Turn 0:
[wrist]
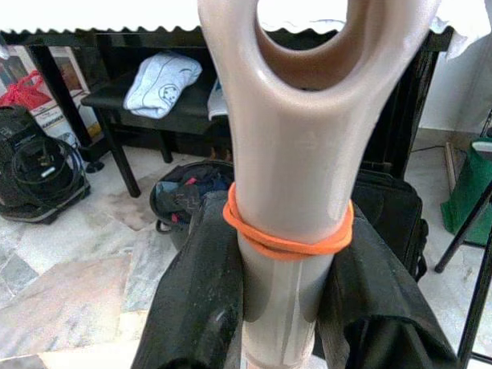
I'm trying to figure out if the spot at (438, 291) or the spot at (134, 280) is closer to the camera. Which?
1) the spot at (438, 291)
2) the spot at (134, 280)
1

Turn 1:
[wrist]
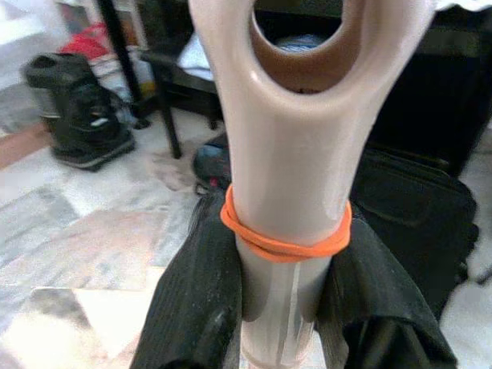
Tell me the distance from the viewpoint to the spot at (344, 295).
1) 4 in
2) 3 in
2

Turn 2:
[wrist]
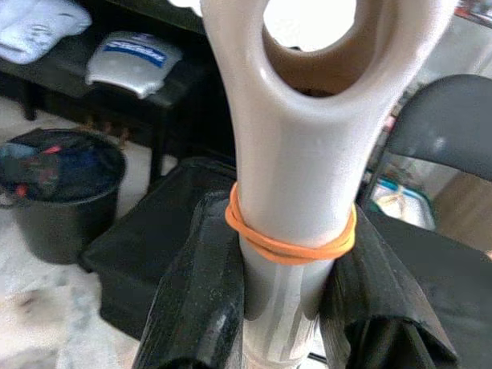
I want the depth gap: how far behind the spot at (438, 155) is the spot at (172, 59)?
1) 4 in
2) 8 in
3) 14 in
2

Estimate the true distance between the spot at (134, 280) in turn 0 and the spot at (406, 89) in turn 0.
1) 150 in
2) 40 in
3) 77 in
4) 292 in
2

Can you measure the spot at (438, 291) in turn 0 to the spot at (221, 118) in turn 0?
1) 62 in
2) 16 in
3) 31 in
3

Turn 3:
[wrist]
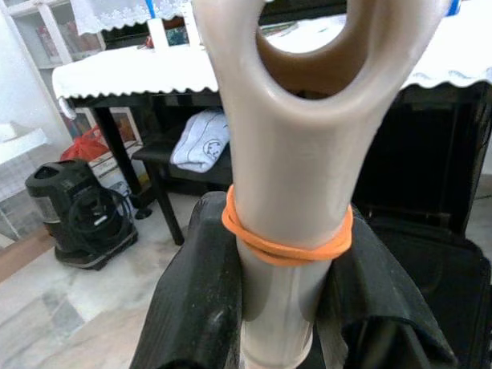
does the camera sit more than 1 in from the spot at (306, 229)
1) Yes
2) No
1

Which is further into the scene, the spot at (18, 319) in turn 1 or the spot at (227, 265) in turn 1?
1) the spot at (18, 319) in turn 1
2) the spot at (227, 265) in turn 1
1

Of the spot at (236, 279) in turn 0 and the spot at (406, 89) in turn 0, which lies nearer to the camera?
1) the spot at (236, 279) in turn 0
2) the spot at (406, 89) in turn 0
1

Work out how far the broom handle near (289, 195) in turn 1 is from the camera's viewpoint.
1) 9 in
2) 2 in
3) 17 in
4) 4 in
2

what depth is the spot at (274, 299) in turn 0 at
3 in

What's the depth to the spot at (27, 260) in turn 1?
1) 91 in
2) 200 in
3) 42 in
3

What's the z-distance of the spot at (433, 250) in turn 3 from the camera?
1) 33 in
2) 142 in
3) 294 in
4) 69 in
1

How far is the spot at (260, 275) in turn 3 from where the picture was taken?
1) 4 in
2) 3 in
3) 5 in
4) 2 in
2

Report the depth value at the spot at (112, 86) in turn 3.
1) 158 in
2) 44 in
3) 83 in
2

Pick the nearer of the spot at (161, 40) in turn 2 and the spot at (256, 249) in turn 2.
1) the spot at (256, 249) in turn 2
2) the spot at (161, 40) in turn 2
1

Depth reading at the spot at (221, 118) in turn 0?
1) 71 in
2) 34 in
2

